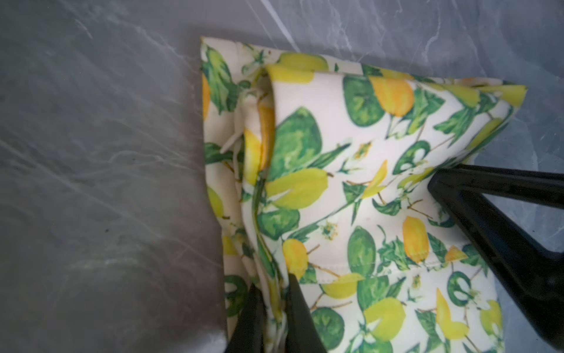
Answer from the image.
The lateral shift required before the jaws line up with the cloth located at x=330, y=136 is 1.9 centimetres right.
